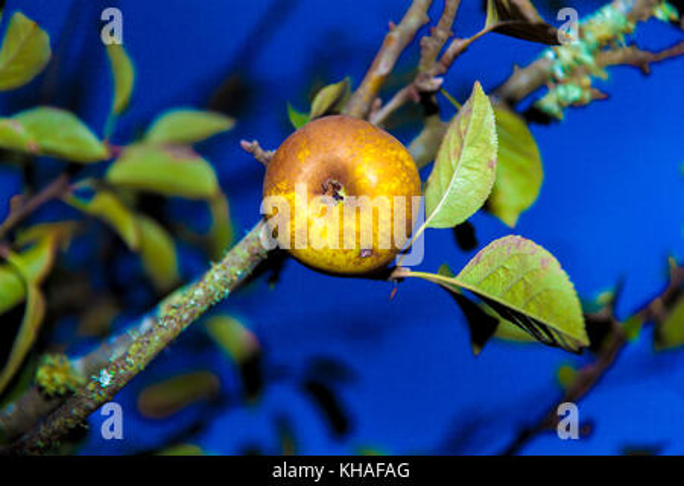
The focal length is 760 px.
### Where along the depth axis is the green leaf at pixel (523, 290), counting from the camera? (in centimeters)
Approximately 32.3 centimeters.

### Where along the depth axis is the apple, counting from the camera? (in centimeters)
Approximately 32.6 centimeters.

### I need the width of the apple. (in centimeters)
Just about 6.8 centimeters.

